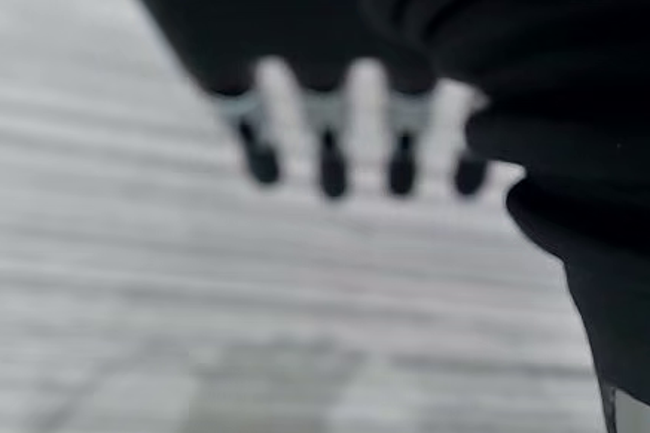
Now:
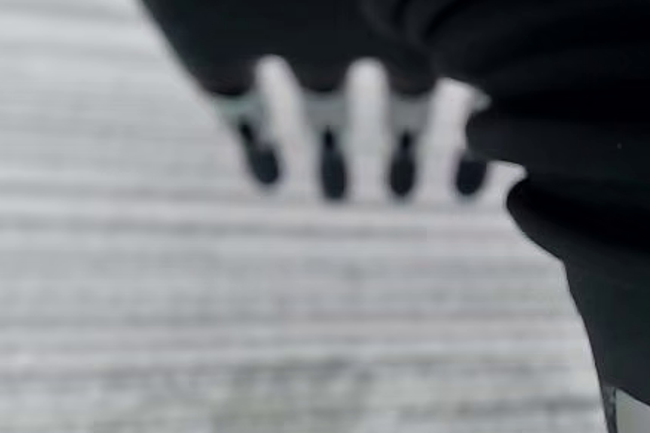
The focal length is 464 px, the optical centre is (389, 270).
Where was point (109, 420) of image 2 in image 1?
[112, 371]
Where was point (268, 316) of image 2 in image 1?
[267, 291]
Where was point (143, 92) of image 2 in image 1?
hidden
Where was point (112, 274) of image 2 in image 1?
[126, 238]
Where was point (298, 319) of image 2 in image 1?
[295, 297]
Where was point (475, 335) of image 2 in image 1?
[460, 329]
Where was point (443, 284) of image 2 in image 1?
[435, 279]
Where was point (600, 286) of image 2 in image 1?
on the gripper
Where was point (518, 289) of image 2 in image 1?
[506, 290]
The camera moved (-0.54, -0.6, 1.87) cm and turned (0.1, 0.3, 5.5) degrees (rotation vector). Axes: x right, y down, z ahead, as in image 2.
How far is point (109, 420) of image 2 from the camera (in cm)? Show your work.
Same point in image 1: (112, 371)
Lens distortion: small
With the camera's turn undone = (112, 371) rotated by (-0.1, -0.3, -5.5) degrees = (120, 398)
Disparity in y = 398 − 420 = -22 px
Pixels from centre = 398 − 270 = 128 px
Depth = (focal length × move down − pixels from centre × move ahead) / disparity = (464 × (-0.6) − 128 × 1.87) / (-22) = (-278.4 − 239.36) / (-22) = -517.76 / (-22) = 23.5 cm
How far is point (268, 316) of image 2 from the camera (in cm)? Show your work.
Same point in image 1: (267, 291)
Lens distortion: small
With the camera's turn undone = (267, 291) rotated by (-0.1, -0.3, -5.5) degrees = (267, 304)
Disparity in y = 304 − 316 = -12 px
Pixels from centre = 304 − 270 = 34 px
Depth = (focal length × move down − pixels from centre × move ahead) / disparity = (464 × (-0.6) − 34 × 1.87) / (-12) = (-278.4 − 63.58) / (-12) = -341.98 / (-12) = 28.5 cm
